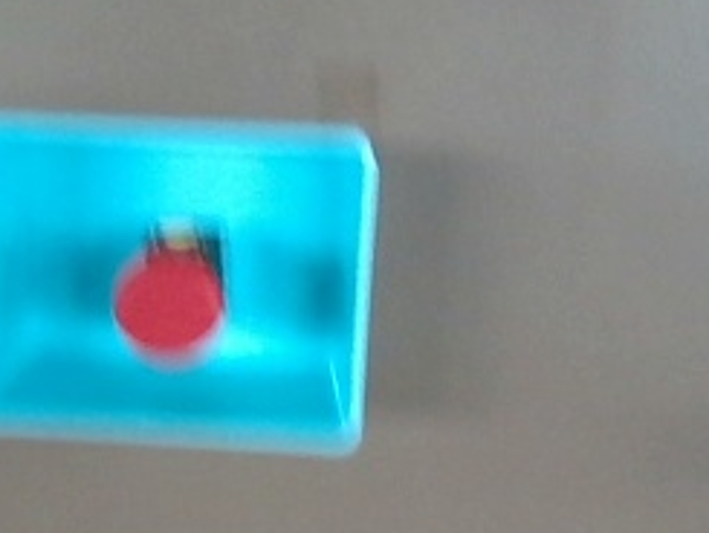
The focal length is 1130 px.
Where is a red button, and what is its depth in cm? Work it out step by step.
Location: (172, 296)
Endpoints: (114, 304), (224, 304)
Size in pixels = 224 − 114 = 110 px
True size ≈ 3.8 cm
Depth = focal length × true size / size in pixels = 1130 × 3.8 / 110 = 39.0 cm
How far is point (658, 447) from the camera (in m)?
0.471
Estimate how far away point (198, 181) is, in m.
0.454
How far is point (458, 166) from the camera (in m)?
0.445
